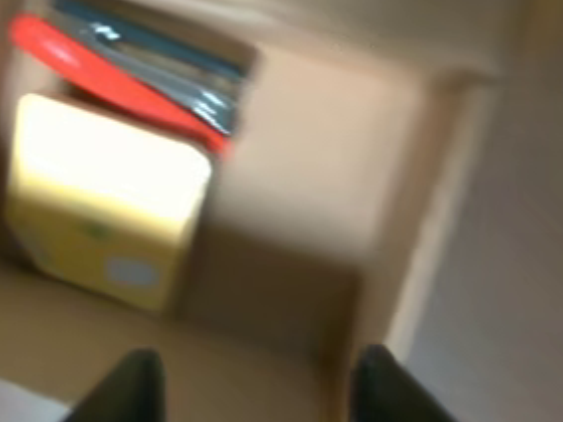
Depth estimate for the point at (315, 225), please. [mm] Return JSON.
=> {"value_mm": 286}
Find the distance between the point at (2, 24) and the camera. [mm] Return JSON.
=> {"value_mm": 274}
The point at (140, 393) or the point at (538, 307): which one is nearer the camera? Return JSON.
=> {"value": "point at (140, 393)"}
